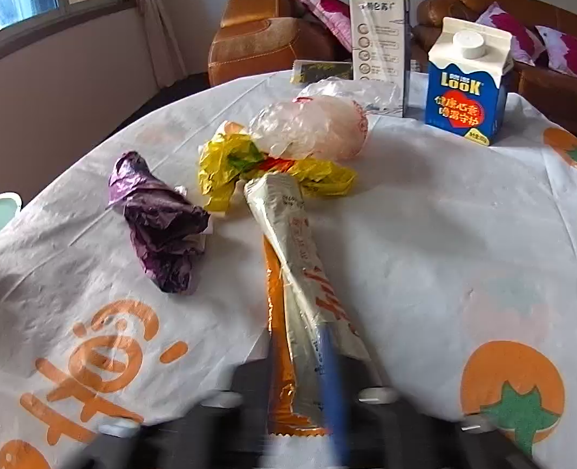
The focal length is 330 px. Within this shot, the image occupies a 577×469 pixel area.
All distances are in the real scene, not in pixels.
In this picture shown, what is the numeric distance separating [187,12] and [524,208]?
2.826 m

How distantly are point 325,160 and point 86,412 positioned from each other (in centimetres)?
19.7

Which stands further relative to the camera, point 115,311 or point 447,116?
point 447,116

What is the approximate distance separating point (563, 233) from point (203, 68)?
2.866m

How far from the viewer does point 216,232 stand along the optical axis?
8.31 inches

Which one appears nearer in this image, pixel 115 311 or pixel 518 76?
pixel 115 311

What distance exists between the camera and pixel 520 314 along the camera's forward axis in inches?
5.39

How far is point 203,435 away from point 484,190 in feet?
0.782

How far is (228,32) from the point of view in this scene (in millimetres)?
1145

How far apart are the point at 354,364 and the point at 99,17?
236.1 cm

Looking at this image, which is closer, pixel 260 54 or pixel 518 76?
pixel 260 54

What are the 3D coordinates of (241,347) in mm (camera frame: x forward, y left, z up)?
(148, 22, -52)

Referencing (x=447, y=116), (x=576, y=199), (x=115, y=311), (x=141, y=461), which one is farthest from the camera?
(x=447, y=116)

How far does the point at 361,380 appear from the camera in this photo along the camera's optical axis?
8.5cm

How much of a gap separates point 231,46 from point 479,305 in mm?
1251

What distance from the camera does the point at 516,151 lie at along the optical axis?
0.254 metres

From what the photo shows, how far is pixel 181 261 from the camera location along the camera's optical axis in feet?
0.599

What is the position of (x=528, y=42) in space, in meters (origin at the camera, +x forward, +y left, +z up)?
(1.472, -1.539, 1.276)

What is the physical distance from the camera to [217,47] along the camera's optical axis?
1.109 metres

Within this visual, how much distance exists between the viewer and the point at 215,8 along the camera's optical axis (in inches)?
85.15

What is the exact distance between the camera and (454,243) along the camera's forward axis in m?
0.181

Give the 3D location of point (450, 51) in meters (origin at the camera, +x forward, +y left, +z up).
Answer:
(0.246, -0.147, 0.170)

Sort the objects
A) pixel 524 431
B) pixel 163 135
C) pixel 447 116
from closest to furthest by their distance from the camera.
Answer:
pixel 524 431 → pixel 447 116 → pixel 163 135
